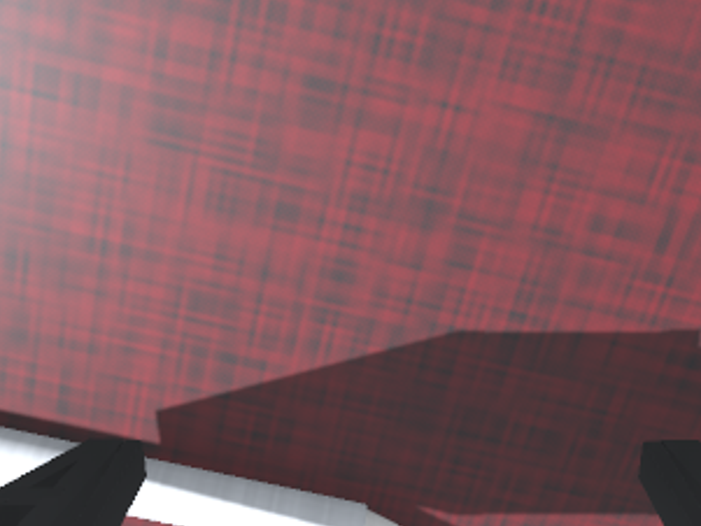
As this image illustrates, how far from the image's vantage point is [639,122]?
0.093 m

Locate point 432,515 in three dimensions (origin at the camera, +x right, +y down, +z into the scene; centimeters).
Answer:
(1.2, 3.6, 11.3)

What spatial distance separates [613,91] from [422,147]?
23 mm

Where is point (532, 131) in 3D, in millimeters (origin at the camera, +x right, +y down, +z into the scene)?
(22, -16, 94)

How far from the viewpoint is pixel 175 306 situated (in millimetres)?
104

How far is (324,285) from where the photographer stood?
102 mm

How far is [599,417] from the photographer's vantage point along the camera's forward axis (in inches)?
4.21

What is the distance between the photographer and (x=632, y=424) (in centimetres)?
10.7

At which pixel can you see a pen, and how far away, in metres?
[24,450], 0.105 metres

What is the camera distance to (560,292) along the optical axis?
10.1 centimetres

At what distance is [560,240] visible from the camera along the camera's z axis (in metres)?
0.099

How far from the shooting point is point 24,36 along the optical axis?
0.304ft

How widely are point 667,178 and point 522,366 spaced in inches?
1.19
